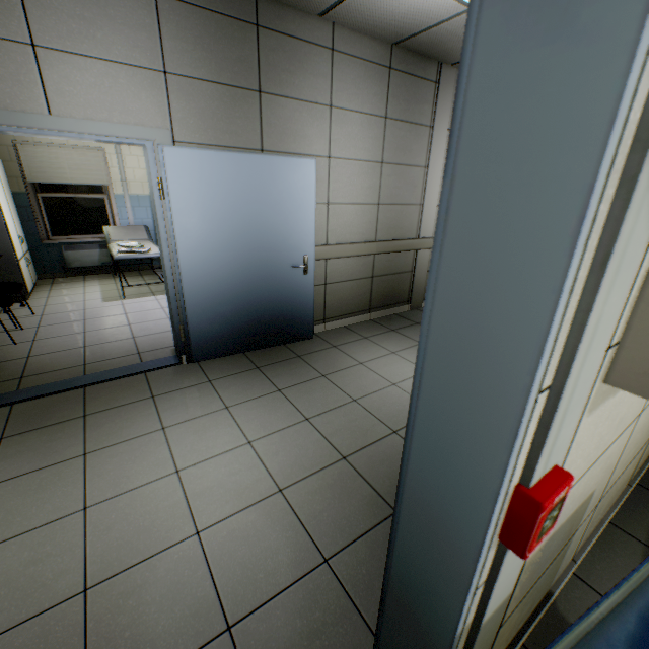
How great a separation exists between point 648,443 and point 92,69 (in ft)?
14.7

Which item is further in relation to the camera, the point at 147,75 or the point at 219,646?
the point at 147,75

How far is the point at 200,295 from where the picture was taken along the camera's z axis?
10.6ft

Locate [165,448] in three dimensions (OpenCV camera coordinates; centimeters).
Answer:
(-114, 89, 233)

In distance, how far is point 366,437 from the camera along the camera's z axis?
249cm

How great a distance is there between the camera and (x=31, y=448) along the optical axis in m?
2.29

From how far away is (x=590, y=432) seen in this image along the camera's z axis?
0.83 metres

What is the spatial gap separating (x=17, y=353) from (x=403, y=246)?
4888 mm

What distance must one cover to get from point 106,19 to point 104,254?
214 inches

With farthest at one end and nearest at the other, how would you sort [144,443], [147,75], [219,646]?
[147,75] > [144,443] > [219,646]

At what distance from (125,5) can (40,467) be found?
10.8ft

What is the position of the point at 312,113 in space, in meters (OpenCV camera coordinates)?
(-0.12, -2.21, 3.39)

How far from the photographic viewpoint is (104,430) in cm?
248

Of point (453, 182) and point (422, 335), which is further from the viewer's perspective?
point (422, 335)

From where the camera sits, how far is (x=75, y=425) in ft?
8.30

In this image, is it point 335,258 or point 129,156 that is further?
point 129,156

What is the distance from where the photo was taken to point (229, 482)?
2.07 m

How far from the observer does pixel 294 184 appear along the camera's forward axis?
10.9 feet

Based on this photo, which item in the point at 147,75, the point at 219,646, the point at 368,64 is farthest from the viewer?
the point at 368,64

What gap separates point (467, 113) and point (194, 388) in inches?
121

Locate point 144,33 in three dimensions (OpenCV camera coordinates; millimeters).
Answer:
(-1368, -2209, 2467)

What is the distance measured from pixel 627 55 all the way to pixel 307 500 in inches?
84.8

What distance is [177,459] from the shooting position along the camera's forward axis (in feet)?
7.32
